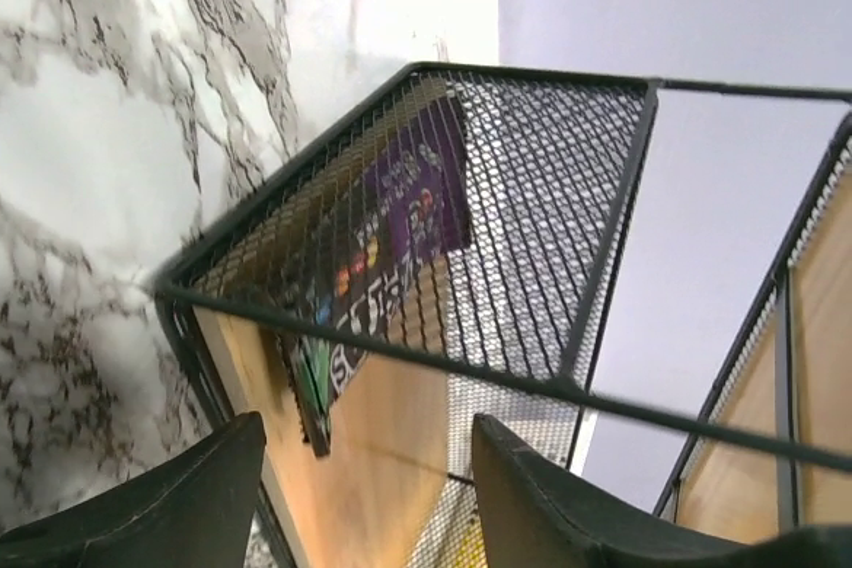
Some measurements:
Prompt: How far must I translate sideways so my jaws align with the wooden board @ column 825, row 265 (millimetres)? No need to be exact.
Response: right: 159 mm

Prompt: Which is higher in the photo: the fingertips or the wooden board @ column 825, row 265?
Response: the wooden board @ column 825, row 265

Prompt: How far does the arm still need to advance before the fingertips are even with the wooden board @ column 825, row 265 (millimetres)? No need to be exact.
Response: about 70 mm

